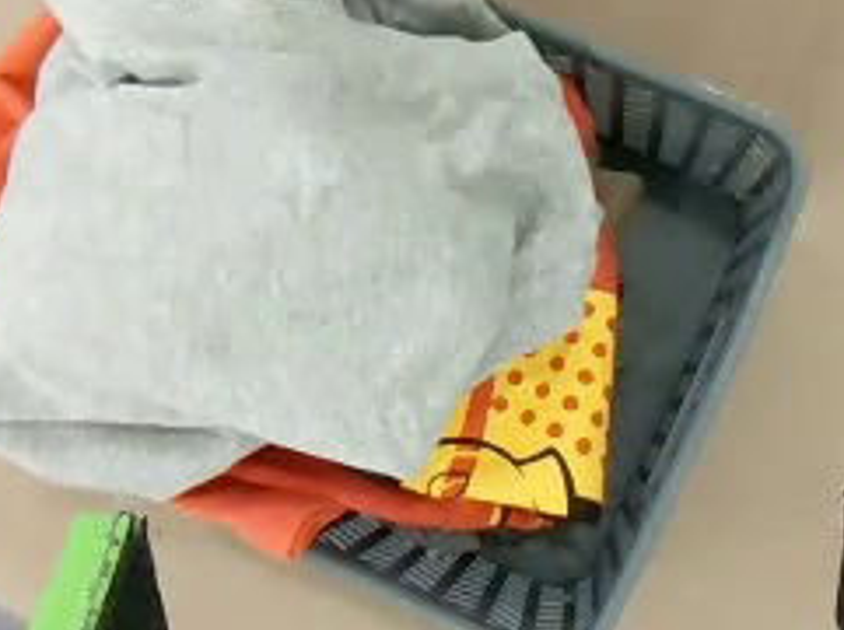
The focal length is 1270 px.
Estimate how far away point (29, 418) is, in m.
0.40
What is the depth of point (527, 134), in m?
0.42
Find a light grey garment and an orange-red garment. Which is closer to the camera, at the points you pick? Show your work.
Light grey garment: pixel (288, 218), depth ≈ 38.0 cm
Orange-red garment: pixel (281, 498), depth ≈ 43.8 cm
Comparison: 38.0 < 43.8
Closer: light grey garment
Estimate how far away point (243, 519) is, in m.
0.44
